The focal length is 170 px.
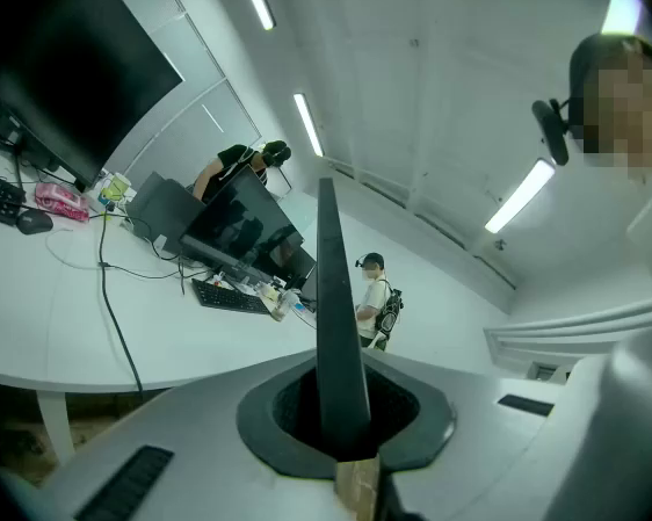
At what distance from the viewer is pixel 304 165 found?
3.642m

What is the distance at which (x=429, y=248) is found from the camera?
3.014 m

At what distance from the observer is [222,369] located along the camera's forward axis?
32.8 cm

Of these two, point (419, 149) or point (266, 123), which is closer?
point (419, 149)

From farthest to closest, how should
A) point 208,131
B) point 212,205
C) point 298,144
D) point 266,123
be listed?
point 298,144, point 266,123, point 208,131, point 212,205

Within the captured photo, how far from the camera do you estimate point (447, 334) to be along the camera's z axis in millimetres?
2399

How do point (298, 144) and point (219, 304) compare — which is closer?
point (219, 304)

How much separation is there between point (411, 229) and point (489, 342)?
2.562 metres

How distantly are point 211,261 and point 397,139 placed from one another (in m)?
3.007

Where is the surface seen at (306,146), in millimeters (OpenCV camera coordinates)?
(-423, -2407, 3357)

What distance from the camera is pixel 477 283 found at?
2588mm

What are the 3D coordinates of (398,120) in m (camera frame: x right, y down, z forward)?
(1.028, -2.062, 2.051)

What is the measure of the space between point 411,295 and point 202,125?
412.8 cm

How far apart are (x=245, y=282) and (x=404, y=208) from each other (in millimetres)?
3488

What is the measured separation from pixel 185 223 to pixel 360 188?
384.6 cm

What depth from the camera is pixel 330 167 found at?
4240mm

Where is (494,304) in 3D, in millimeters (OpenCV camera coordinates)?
(3082, 798, 2375)

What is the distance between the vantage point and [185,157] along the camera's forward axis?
6.288ft

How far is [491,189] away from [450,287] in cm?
173.6

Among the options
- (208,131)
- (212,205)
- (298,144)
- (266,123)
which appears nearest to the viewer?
(212,205)

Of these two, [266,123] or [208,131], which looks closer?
[208,131]

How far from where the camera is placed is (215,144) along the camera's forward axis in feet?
6.979

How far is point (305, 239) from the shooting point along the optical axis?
3.502 meters
